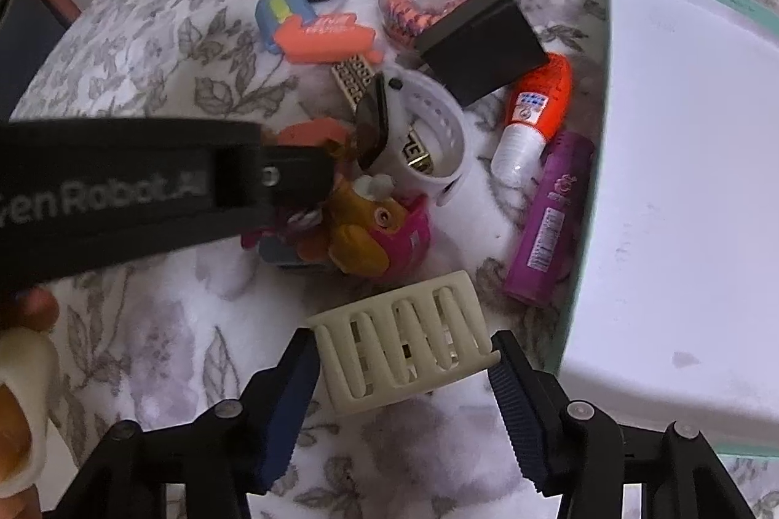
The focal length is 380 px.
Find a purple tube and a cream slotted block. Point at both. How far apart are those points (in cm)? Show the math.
Purple tube: at (547, 216), depth ≈ 14.7 cm
Cream slotted block: at (403, 342), depth ≈ 10.7 cm
Offset in the image plane ≈ 7.1 cm
Depth offset = 14.7 - 10.7 = 4.0 cm
Straight-line distance = sqrt(offset in the image plane^2 + depth offset^2) = sqrt(7.1^2 + 4.0^2) = 8.1 cm
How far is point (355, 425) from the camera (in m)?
0.14
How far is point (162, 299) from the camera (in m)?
0.18
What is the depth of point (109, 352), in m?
0.18
